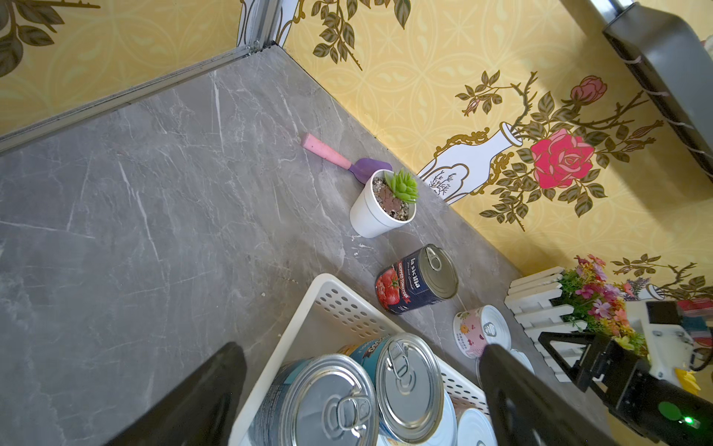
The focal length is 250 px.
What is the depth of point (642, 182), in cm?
49.1
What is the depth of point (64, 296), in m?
0.222
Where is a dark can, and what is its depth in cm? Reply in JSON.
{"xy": [419, 281], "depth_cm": 32.8}
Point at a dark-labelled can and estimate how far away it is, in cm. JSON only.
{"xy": [397, 359], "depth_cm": 24.8}
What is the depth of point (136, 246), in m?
0.265
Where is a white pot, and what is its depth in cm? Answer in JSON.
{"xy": [372, 222], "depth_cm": 39.6}
